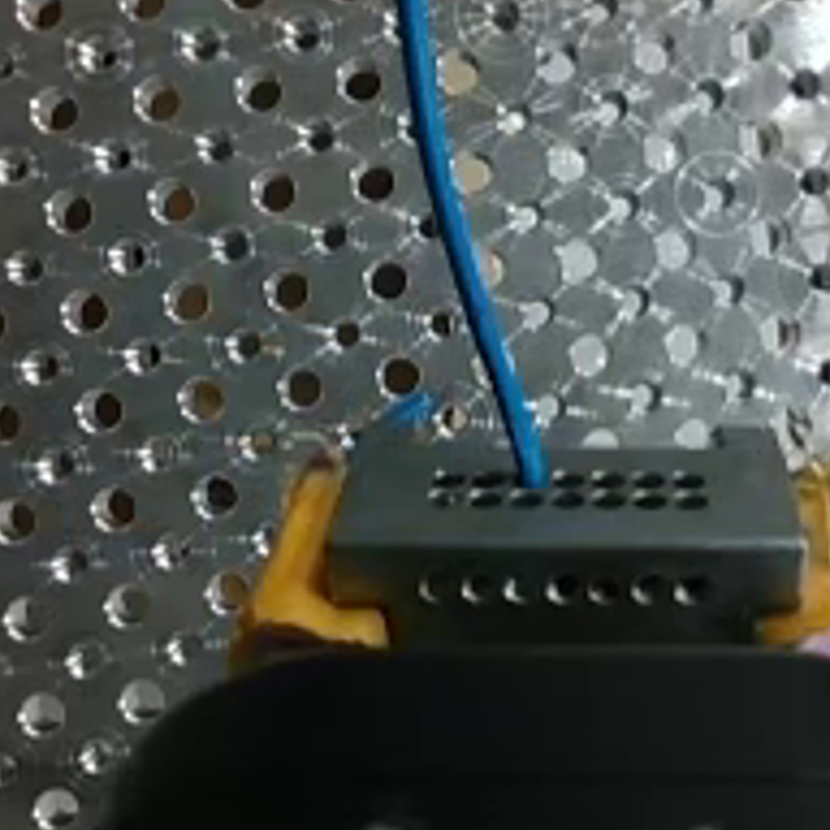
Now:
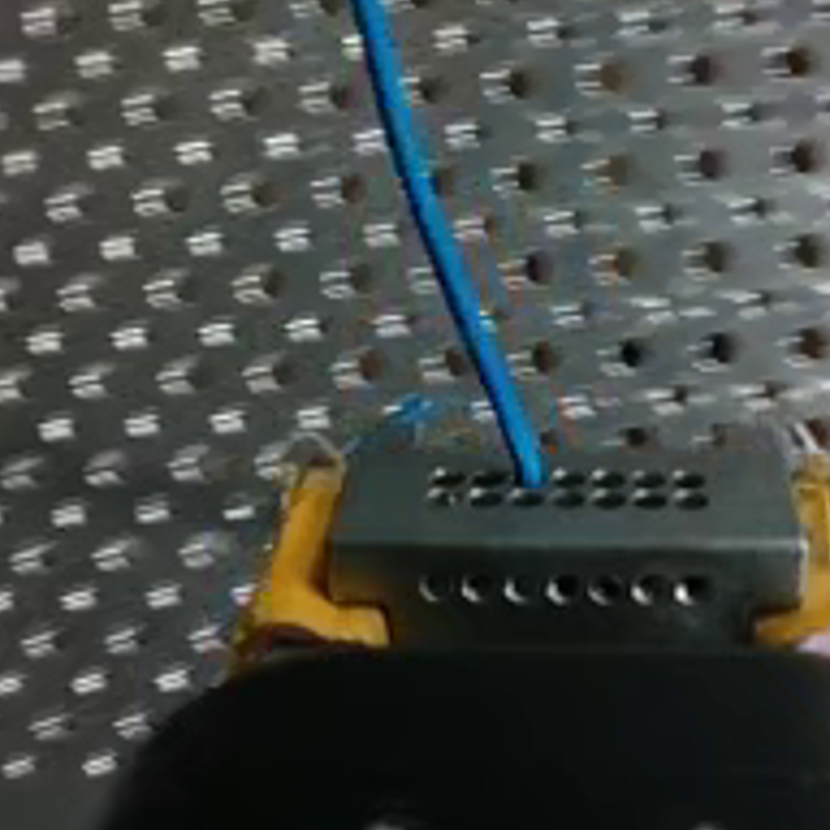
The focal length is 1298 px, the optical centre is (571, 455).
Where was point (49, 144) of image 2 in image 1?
out of view
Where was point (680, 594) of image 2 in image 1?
moved
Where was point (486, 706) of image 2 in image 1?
on the gripper
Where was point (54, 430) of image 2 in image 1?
out of view
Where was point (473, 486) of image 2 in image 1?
on the gripper
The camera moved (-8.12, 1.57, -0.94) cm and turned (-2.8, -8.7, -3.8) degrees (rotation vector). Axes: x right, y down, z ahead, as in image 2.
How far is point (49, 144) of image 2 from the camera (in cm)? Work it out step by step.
Match in image 1: out of view, so can't triangulate
Depth by eye ~ 31.0 cm
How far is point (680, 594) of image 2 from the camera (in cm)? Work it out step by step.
Match in image 1: it moved, so can't triangulate
Depth by eye ~ 12.2 cm
